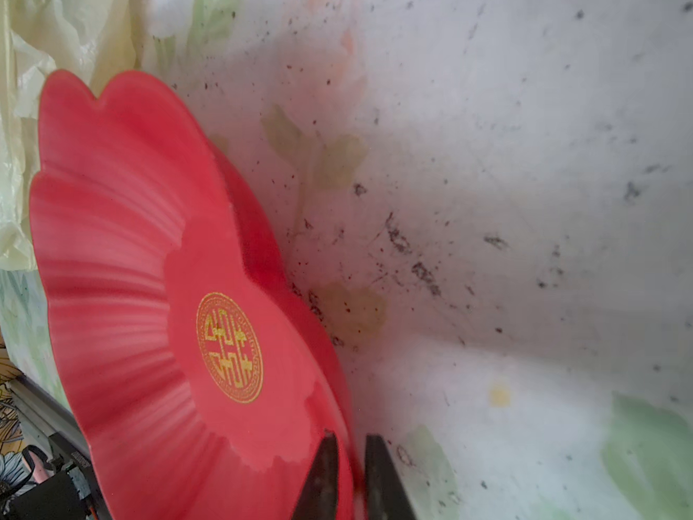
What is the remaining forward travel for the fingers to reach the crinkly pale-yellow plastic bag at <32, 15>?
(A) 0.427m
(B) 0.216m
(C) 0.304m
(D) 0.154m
D

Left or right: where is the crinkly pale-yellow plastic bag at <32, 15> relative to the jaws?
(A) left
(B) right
A

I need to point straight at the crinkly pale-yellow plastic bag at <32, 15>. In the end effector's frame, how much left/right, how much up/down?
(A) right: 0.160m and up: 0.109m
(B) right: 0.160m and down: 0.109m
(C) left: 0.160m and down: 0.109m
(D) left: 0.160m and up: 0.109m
D

